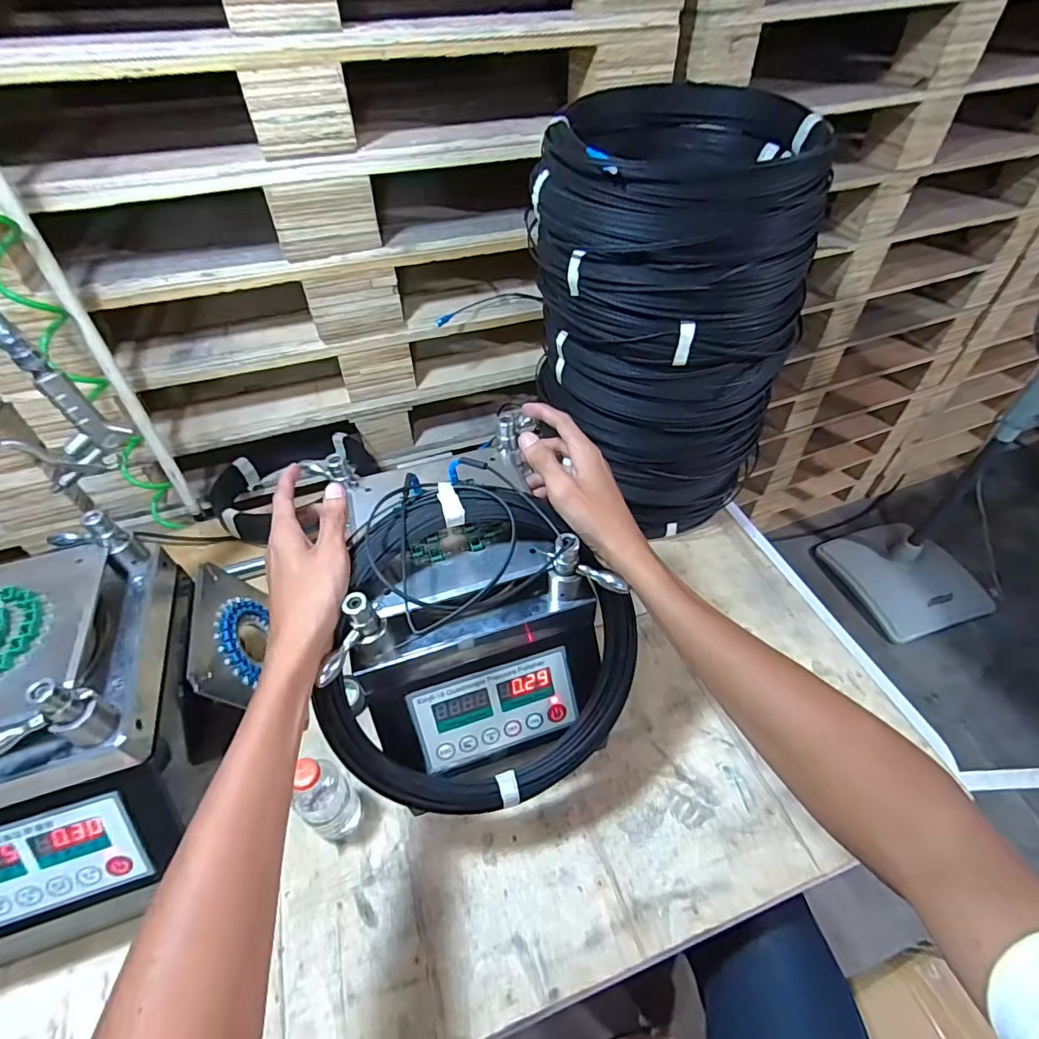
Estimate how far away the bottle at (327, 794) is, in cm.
52.7
